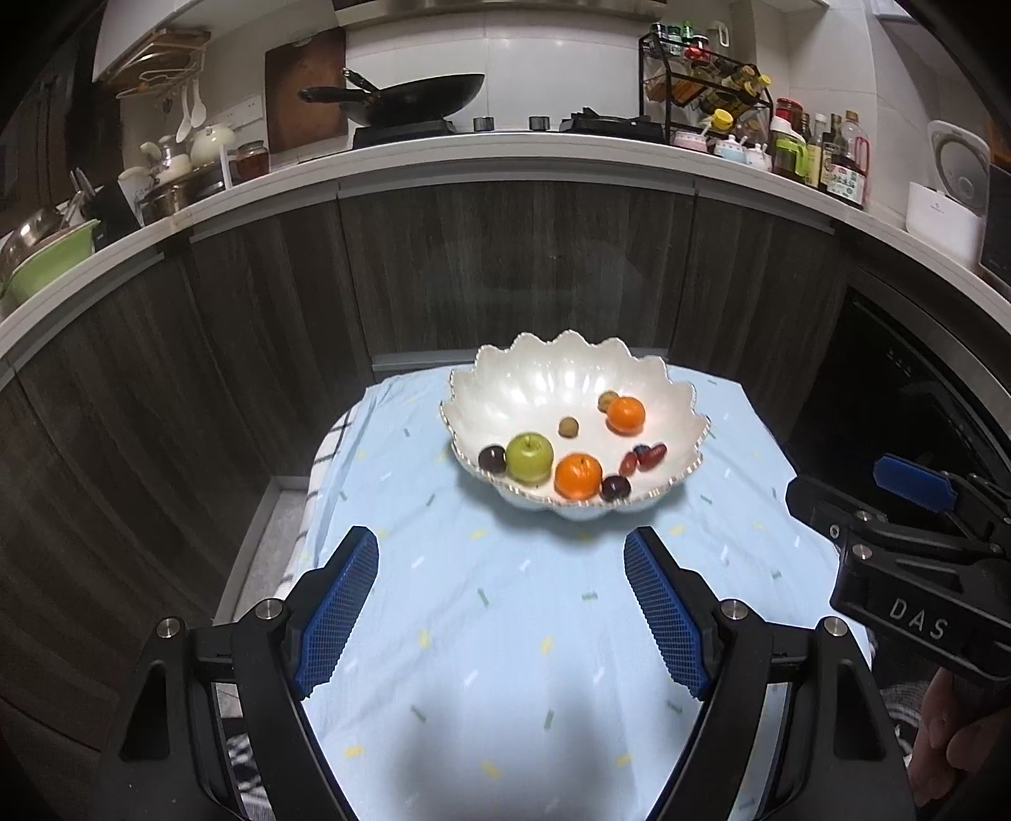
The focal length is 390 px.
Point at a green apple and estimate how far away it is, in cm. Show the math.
Location: (528, 454)
Opposite edges: (529, 432), (529, 484)
Size in the image = 484 - 432 = 52 px
True size ≈ 5.2 cm
Depth = focal length · true size / size in the image = 390 · 5.2 / 52 = 39.0 cm
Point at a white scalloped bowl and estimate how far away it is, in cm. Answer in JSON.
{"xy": [517, 389], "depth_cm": 49.2}
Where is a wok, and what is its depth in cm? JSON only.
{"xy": [419, 101], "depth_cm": 56.7}
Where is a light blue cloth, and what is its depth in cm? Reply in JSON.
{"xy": [503, 683], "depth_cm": 24.7}
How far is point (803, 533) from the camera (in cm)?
31.3
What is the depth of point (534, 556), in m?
0.337
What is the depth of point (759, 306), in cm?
62.6
